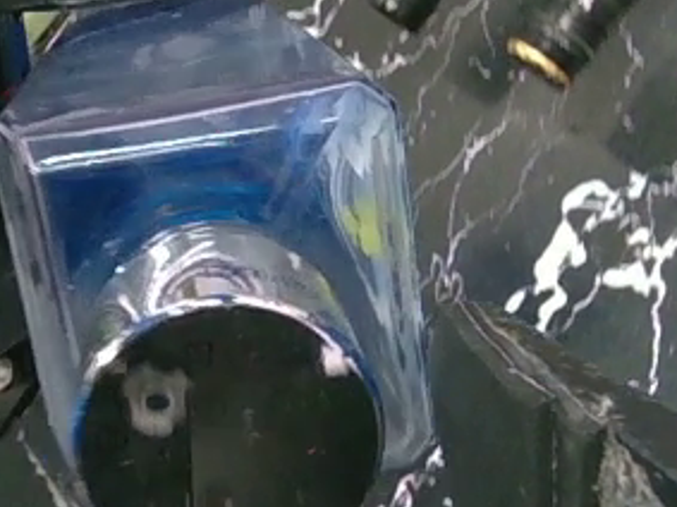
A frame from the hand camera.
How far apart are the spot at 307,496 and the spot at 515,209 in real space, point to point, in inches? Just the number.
13.3

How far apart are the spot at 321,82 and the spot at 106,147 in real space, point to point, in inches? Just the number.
1.4

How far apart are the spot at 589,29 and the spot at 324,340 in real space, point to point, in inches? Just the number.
11.9

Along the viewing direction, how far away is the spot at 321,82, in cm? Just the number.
15.9

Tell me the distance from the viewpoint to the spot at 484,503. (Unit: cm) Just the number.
12.7

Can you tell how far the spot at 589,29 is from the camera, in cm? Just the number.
39.9

